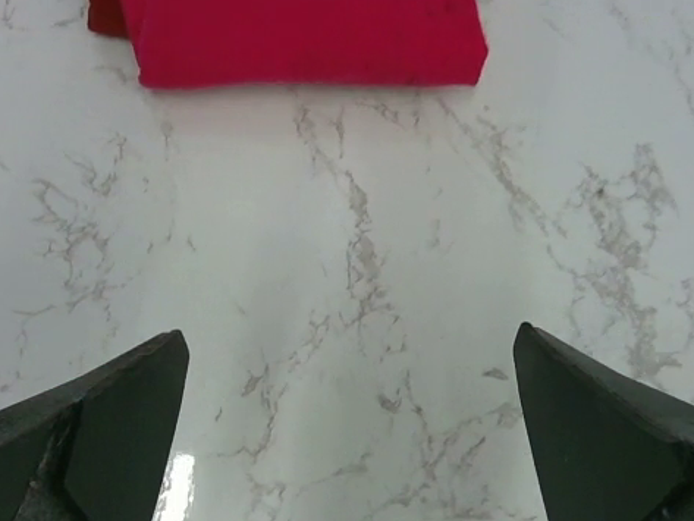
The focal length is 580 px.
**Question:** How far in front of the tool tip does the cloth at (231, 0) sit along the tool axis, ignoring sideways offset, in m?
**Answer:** 0.230 m

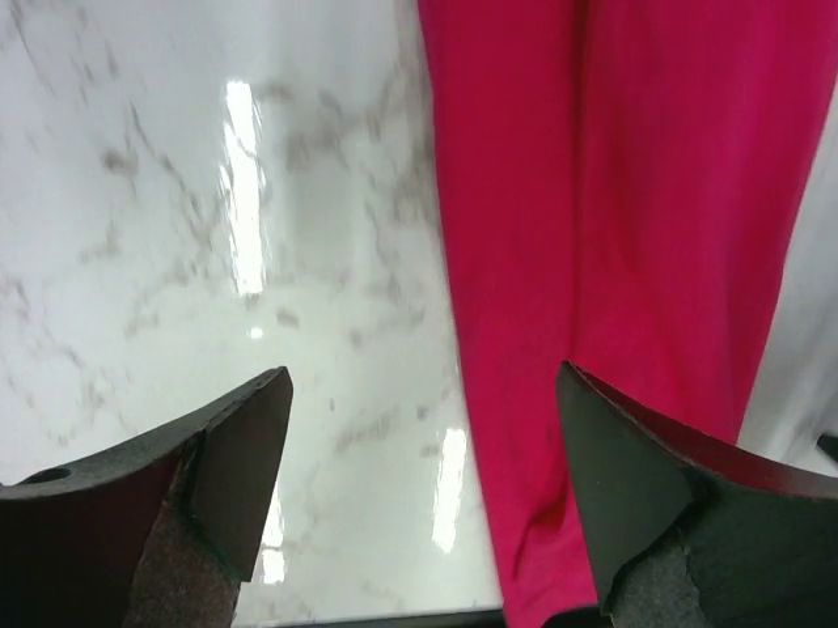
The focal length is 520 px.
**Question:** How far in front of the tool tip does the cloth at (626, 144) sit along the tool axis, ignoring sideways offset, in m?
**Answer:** 0.105 m

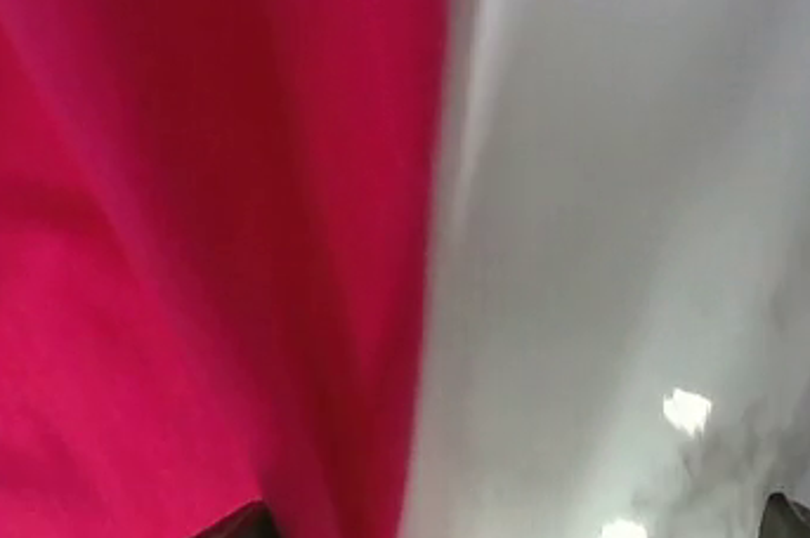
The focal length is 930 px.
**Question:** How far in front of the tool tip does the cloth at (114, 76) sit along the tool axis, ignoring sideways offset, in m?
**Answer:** 0.030 m

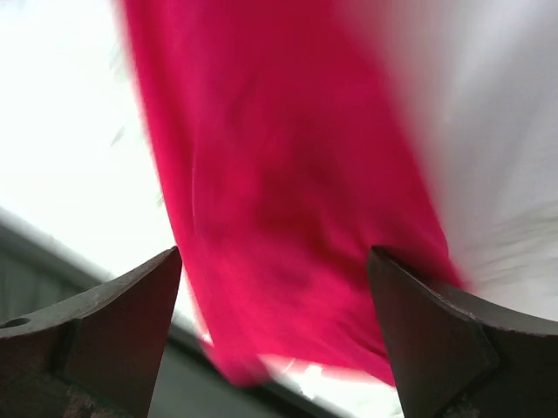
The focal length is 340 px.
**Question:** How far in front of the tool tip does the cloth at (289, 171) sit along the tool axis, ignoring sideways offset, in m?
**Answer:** 0.027 m

